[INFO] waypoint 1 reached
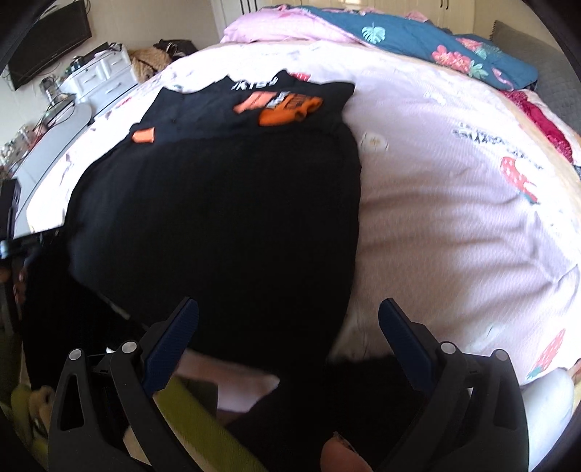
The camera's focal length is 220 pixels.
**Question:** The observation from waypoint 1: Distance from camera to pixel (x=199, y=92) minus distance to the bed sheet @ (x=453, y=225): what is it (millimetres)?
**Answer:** approx. 230 mm

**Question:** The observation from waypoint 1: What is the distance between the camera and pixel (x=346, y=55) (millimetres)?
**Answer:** approx. 473 mm

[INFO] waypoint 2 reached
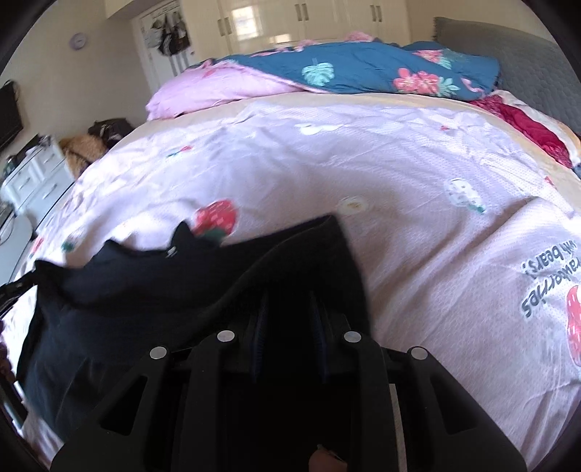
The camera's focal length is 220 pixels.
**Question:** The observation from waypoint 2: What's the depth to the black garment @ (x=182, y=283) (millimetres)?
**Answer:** approx. 170 mm

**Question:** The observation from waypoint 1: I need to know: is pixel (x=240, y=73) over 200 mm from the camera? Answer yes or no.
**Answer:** yes

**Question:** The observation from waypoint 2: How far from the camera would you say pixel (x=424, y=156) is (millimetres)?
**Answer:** approx. 261 mm

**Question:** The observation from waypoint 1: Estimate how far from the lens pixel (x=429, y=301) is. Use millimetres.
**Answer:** approx. 122 mm

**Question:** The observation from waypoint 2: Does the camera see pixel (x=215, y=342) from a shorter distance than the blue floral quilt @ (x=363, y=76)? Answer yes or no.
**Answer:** yes

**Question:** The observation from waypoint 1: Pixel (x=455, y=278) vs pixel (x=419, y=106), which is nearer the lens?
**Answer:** pixel (x=455, y=278)

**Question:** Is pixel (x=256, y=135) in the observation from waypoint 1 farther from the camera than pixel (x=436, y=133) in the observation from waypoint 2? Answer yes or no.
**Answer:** no

